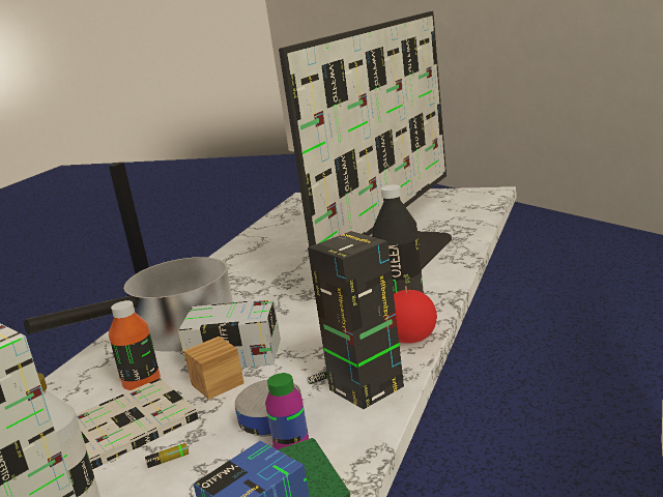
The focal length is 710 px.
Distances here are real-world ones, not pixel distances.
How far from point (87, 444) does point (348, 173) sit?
1.954 ft

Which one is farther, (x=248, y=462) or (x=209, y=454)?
(x=209, y=454)

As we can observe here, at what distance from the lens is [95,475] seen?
0.843m

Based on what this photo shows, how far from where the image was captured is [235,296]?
130.2cm

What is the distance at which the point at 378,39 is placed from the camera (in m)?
1.271

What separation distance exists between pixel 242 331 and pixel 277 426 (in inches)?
9.03

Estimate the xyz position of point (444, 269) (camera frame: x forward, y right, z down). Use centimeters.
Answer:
(129.0, 20.7, 3.9)

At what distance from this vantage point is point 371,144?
127.1cm

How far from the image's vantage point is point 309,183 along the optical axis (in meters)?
1.100

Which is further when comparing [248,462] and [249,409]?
[249,409]

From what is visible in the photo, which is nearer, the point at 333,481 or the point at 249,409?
the point at 333,481

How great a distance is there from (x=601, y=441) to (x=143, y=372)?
1.331 metres

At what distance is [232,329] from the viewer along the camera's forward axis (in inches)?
40.25

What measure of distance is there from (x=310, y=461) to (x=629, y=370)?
1682 millimetres

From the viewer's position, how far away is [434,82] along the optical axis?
1.503 meters

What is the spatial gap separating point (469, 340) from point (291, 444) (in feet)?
5.653

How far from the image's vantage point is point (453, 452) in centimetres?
189.6

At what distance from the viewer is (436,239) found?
1.413 meters

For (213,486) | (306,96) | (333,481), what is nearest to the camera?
(213,486)

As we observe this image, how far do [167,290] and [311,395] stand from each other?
16.62 inches

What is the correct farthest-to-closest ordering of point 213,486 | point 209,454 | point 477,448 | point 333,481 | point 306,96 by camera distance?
point 477,448 → point 306,96 → point 209,454 → point 333,481 → point 213,486

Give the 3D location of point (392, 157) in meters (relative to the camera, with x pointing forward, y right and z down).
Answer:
(1.348, 0.115, -0.172)

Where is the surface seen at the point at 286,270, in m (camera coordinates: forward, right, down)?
(1.391, -0.089, 0.044)
